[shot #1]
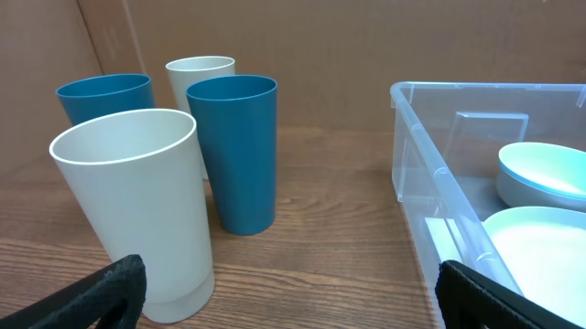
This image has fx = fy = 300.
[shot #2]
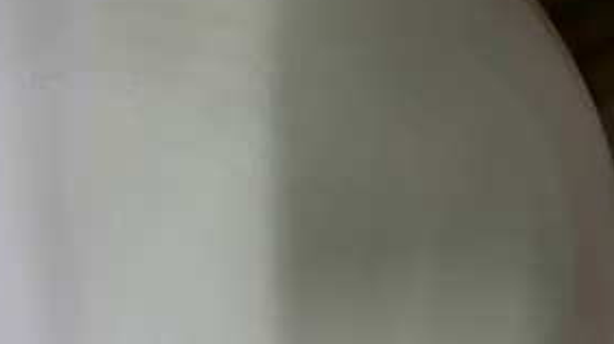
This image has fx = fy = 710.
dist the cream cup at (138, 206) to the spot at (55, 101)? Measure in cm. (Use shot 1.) 52.8 cm.
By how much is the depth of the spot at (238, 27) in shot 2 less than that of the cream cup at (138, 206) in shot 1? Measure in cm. 4.5 cm.
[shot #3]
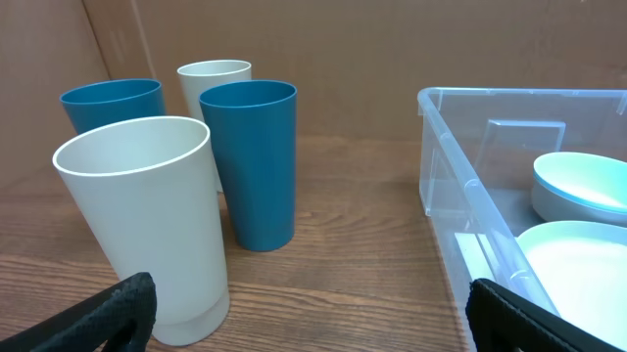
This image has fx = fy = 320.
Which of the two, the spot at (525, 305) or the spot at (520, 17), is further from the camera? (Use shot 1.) The spot at (520, 17).
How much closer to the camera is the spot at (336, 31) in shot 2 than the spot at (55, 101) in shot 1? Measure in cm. 41.6 cm.
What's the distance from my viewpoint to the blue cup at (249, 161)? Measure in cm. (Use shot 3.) 28.3 cm.
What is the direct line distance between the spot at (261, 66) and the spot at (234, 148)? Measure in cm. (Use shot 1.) 34.4 cm.
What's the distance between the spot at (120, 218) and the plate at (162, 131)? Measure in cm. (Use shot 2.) 2.5 cm.
